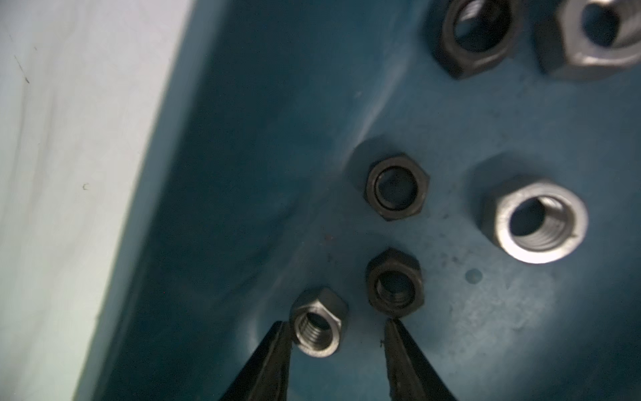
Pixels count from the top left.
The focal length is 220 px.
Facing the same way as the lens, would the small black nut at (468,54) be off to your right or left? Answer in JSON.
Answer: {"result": "right"}
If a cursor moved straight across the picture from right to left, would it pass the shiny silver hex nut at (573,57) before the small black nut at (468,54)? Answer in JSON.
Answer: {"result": "yes"}
